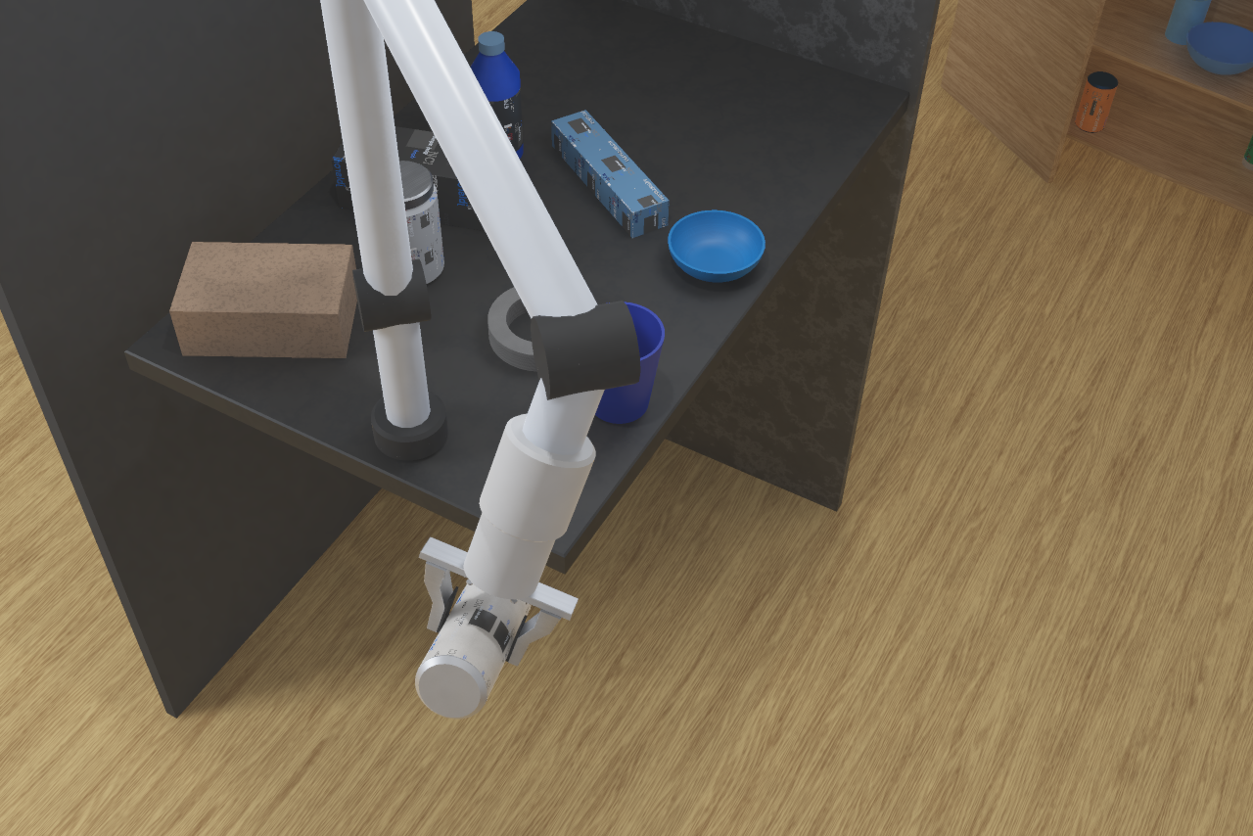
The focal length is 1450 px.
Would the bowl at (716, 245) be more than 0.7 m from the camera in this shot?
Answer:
Yep
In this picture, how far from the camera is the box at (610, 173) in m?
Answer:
1.69
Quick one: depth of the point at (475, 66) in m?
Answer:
1.68
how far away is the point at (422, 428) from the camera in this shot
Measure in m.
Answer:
1.42
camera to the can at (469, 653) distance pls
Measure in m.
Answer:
1.02
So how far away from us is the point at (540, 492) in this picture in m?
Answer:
0.98
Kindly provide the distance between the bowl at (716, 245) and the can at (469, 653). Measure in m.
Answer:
0.77
